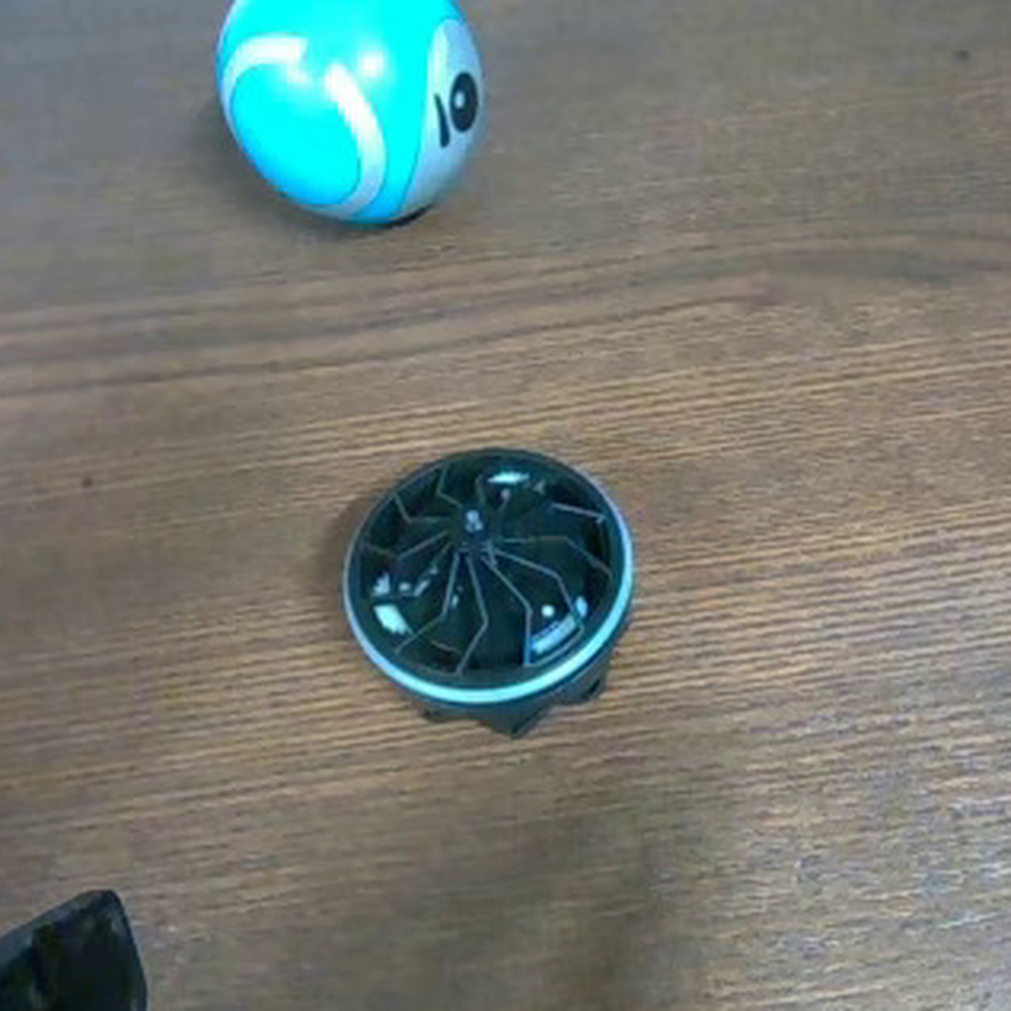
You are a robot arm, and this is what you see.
Input: Is it false that the blue ball sits right of the photo's centre?
Output: yes
Input: Which side edge, left or right, would the blue ball leave the frame through if it took the shortest horizontal path out?
Output: left
